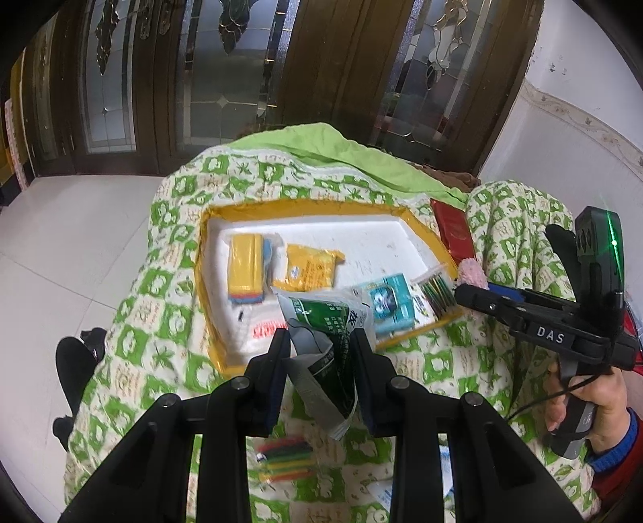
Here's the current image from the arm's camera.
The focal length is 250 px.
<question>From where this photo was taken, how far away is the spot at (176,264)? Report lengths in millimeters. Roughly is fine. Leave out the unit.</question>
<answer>247</answer>
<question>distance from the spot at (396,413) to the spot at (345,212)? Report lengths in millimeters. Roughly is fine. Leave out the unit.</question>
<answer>295</answer>
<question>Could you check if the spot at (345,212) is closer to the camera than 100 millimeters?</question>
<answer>no</answer>
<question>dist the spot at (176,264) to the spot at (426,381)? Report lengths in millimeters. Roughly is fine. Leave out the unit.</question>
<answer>308</answer>
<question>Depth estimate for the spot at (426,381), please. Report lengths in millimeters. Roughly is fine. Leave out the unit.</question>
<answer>232</answer>
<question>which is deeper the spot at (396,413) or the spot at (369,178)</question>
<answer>spot at (369,178)</answer>
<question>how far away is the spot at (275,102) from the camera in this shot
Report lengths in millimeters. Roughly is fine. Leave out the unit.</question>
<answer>862</answer>
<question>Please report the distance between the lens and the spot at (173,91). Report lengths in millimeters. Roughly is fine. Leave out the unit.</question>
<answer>770</answer>
